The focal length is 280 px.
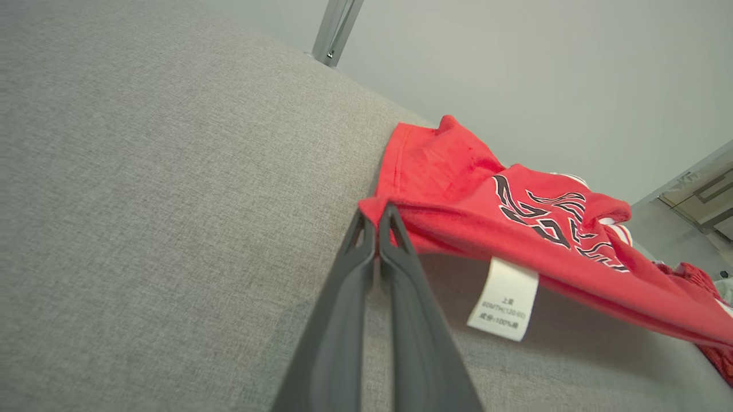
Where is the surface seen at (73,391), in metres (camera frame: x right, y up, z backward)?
(-0.118, -0.078, -0.103)

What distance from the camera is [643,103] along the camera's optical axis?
1.992 ft

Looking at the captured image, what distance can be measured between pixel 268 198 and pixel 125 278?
84 mm

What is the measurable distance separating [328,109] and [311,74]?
0.244 feet

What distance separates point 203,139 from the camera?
0.19m

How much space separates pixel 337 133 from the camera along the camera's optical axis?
260 mm

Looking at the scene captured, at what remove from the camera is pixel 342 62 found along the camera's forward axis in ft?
2.18

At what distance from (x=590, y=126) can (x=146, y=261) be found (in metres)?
0.86

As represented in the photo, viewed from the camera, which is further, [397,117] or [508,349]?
[397,117]

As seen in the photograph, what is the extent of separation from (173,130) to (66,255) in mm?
96

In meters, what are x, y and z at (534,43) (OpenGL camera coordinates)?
(0.355, 0.328, -0.577)

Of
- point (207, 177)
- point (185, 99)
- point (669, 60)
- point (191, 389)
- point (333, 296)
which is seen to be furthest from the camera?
point (669, 60)

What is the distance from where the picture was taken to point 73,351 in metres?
0.11

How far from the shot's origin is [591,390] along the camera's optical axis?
20.5 cm

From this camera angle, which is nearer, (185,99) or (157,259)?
(157,259)

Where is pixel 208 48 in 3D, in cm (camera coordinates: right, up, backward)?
(-15.5, 14.6, -26.7)

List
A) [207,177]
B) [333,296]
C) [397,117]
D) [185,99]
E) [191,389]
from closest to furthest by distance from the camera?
1. [333,296]
2. [191,389]
3. [207,177]
4. [185,99]
5. [397,117]

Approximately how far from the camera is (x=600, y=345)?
0.779 feet

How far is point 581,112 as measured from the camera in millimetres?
646

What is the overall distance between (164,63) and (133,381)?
0.23 metres

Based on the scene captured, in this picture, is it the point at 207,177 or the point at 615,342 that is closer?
the point at 207,177

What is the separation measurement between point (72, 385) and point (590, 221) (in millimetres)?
450

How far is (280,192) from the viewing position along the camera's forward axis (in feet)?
0.62
